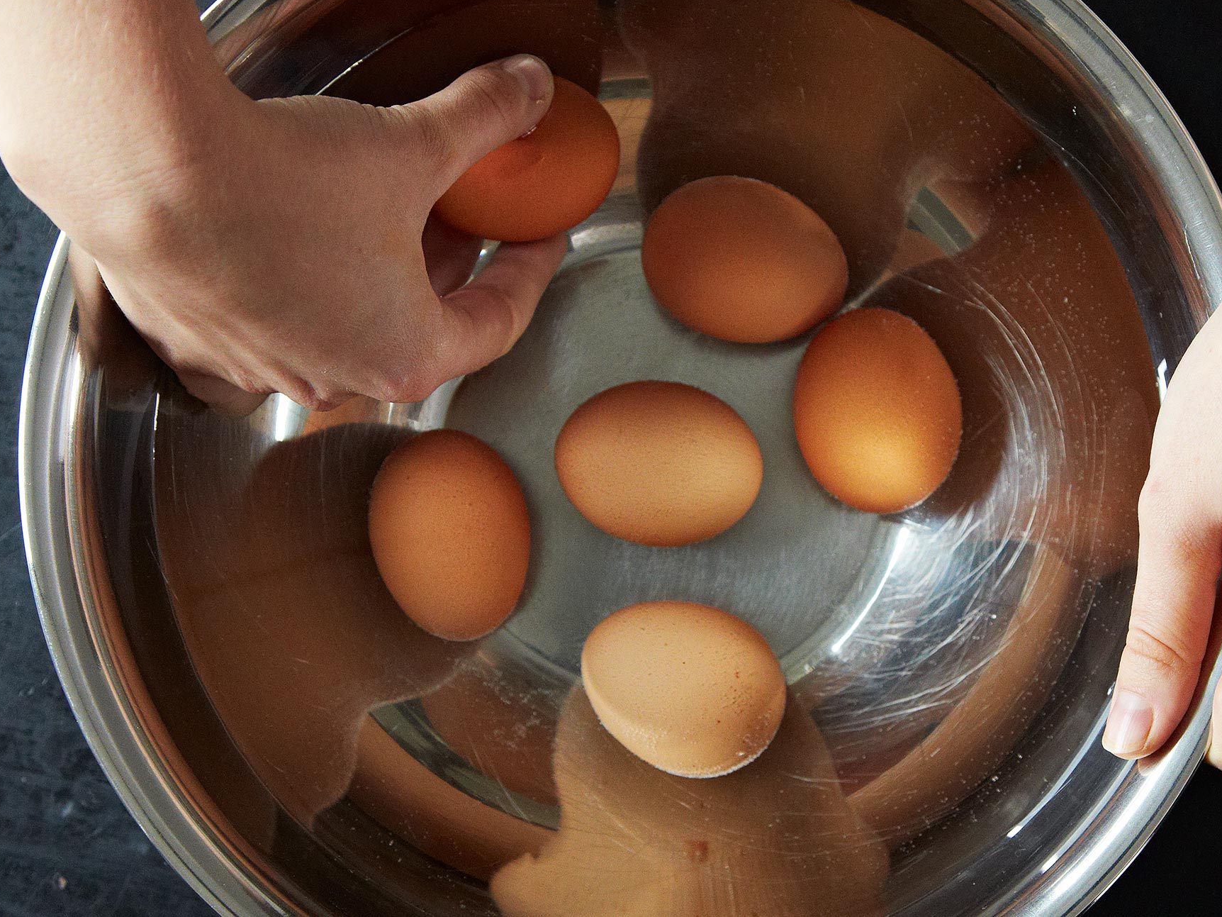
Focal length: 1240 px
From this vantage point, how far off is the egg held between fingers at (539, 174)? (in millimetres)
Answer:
About 310 mm
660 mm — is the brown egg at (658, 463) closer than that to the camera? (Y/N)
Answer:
Y
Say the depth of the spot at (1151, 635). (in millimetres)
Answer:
About 260 mm
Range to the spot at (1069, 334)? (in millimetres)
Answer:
About 322 mm
